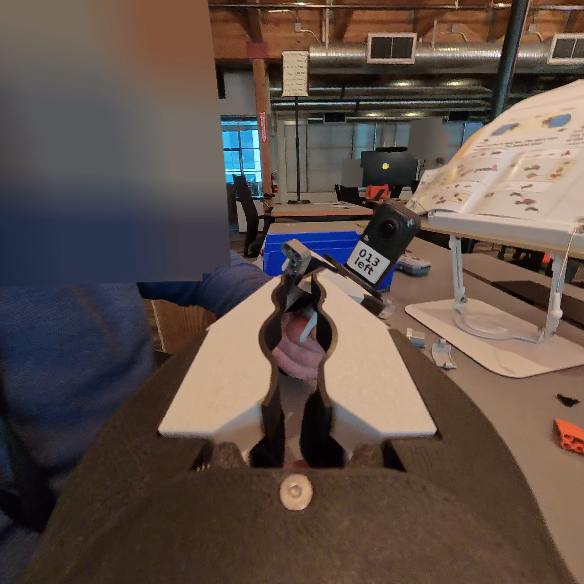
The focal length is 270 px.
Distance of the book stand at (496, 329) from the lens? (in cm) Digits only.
41.5
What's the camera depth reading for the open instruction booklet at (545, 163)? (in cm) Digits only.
35.6
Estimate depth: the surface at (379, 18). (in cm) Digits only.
412.9
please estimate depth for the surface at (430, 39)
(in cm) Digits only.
418.6
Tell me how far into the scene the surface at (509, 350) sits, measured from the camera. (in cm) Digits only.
37.4
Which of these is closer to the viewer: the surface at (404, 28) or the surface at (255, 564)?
surface at (255, 564)
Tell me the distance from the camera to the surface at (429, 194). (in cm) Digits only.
48.1
